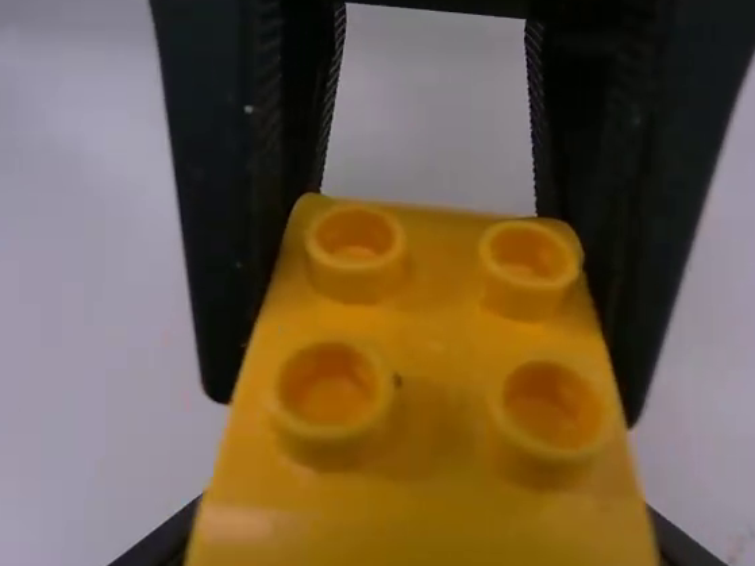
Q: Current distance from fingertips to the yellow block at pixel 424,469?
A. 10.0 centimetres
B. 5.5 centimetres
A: B
